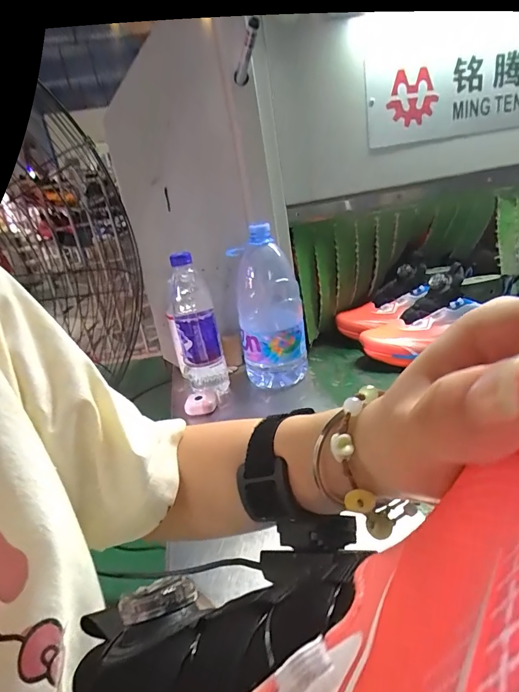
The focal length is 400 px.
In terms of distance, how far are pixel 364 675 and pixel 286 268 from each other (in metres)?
0.549

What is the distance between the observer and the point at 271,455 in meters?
0.218

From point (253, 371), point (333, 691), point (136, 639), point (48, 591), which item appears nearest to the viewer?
point (333, 691)

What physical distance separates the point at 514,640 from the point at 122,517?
221 millimetres

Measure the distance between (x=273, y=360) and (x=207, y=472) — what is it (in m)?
0.377

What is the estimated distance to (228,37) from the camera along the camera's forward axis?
1.812 feet

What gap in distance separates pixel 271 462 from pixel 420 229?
693 mm

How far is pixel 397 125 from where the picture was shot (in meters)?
0.680

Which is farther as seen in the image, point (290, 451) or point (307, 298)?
point (307, 298)

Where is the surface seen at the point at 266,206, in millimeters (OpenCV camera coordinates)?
(12, -231, 668)

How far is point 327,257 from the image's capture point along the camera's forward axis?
756 mm

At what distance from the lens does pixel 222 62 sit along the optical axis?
574mm

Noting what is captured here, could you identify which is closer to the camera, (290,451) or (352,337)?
(290,451)

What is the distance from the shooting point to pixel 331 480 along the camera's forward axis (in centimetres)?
18.6

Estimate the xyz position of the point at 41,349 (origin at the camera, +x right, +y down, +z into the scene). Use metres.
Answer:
(-0.121, 0.002, 0.225)

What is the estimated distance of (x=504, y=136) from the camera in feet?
2.240

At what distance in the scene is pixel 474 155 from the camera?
0.725 metres

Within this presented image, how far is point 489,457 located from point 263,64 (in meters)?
0.669

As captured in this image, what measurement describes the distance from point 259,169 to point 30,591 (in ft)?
2.005

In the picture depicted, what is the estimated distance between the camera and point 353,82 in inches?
24.15

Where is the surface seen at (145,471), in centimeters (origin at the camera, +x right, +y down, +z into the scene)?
(-6.6, 7.3, 23.5)

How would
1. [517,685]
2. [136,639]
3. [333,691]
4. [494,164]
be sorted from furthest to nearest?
[494,164], [136,639], [333,691], [517,685]

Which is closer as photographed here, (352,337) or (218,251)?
(218,251)
